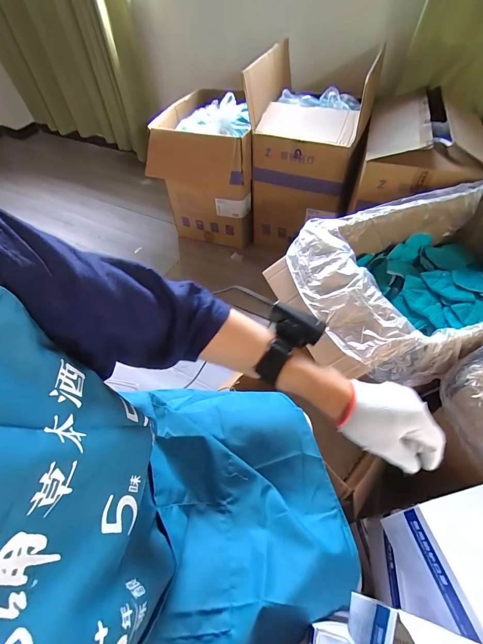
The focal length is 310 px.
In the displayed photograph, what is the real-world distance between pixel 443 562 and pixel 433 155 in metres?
1.13

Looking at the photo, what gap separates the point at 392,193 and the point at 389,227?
0.34 metres

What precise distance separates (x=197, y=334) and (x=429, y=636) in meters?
0.33

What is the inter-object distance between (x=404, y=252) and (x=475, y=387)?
59.1 centimetres

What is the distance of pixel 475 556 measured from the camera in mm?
426

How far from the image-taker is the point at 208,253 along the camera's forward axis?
168.0 cm

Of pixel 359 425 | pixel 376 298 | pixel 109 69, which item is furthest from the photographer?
pixel 109 69

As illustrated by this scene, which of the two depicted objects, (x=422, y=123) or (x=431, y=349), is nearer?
(x=431, y=349)

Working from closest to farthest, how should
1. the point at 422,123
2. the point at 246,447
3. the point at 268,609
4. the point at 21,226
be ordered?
1. the point at 21,226
2. the point at 268,609
3. the point at 246,447
4. the point at 422,123

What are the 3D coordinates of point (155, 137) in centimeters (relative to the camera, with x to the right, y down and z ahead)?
(-35.5, -75.7, 126.0)

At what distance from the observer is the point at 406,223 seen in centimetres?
94.1

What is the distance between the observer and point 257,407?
597mm

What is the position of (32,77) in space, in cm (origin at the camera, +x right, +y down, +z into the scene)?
(-138.5, -162.5, 203.9)

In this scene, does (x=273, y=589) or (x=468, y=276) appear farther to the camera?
(x=468, y=276)

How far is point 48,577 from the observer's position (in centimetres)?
20.6

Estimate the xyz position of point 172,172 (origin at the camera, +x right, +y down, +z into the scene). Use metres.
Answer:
(-0.308, -0.665, 1.362)

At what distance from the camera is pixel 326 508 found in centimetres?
54.1

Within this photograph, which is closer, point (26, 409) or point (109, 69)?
point (26, 409)

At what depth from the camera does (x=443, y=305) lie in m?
0.85

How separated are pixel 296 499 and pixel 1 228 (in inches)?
22.49

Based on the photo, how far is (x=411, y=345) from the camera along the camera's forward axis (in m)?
0.60

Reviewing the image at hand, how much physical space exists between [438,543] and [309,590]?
0.643 ft

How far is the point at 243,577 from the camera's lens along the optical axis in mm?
429
